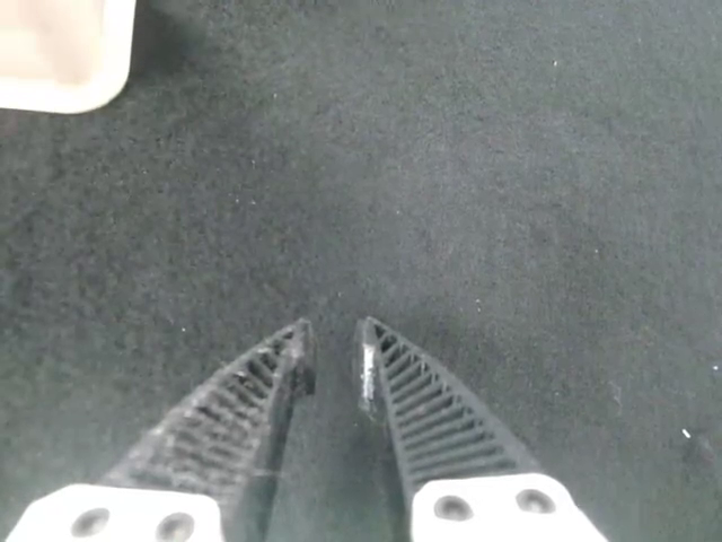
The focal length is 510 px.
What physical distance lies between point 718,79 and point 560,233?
11.8cm

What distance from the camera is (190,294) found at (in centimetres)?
15.7

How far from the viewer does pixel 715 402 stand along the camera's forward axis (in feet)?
0.612

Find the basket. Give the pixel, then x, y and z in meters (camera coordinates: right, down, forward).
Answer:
(56, 58), at (-0.091, -0.063, 0.157)

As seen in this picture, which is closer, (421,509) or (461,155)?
(421,509)

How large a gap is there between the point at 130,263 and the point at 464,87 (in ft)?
0.446

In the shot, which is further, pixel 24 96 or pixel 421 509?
pixel 24 96

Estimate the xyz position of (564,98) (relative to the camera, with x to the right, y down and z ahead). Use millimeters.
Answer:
(84, -66, 207)

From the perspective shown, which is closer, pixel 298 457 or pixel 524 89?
pixel 298 457

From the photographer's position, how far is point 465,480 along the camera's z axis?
8.0 centimetres

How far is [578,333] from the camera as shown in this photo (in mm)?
182

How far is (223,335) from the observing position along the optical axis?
0.156 metres

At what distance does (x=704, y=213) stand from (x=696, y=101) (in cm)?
5.3

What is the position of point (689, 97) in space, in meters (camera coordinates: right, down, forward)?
(0.145, -0.072, 0.222)

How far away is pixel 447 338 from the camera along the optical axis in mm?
171

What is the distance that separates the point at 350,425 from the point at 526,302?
75 mm

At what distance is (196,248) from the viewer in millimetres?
161

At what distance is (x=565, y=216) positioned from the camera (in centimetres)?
19.3
